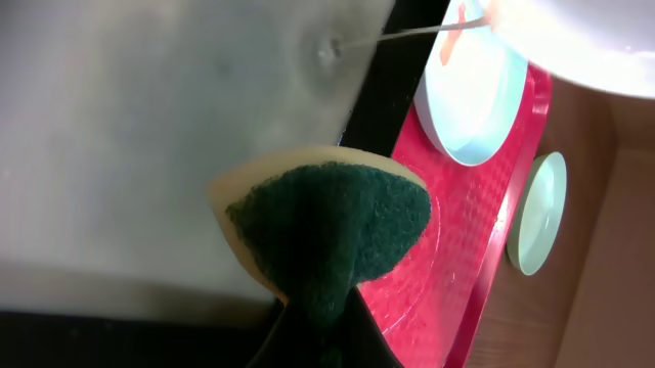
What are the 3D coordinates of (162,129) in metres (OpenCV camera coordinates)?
(-0.074, -0.025, 0.147)

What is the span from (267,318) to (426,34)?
201 millimetres

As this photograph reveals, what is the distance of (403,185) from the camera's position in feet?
0.287

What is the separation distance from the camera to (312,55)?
7.57 inches

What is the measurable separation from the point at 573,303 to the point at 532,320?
0.288m

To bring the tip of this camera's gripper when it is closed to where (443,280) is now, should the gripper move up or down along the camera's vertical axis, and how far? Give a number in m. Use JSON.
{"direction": "down", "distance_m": 0.067}

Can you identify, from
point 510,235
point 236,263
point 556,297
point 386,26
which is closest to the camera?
point 236,263

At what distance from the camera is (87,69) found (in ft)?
0.414

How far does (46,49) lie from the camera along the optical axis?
0.386ft

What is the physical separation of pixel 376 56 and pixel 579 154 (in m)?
0.585

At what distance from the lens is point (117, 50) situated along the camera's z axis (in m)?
0.131

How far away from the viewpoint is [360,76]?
220mm

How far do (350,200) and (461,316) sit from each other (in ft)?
1.252

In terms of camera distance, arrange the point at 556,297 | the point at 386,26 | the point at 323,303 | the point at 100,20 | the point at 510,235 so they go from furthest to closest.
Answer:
the point at 556,297
the point at 510,235
the point at 386,26
the point at 100,20
the point at 323,303

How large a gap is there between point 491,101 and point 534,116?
132mm

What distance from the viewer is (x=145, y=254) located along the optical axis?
151mm

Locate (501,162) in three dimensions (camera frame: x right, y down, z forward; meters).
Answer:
(0.206, -0.027, 0.392)

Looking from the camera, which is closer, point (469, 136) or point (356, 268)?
point (356, 268)

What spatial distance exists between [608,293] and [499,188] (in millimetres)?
614

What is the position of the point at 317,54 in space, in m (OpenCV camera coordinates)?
(-0.006, -0.076, 0.195)

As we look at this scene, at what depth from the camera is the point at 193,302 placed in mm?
170

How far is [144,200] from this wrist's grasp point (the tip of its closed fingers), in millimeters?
99

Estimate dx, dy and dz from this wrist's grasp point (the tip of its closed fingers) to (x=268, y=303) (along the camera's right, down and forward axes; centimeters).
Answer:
(-3.5, 3.8, 10.6)

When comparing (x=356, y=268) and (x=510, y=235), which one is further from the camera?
(x=510, y=235)

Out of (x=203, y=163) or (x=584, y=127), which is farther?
(x=584, y=127)

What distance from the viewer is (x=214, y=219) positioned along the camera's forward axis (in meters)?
0.170

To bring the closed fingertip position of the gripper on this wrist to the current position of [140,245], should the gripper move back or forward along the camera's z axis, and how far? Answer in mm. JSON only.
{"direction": "forward", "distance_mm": 53}
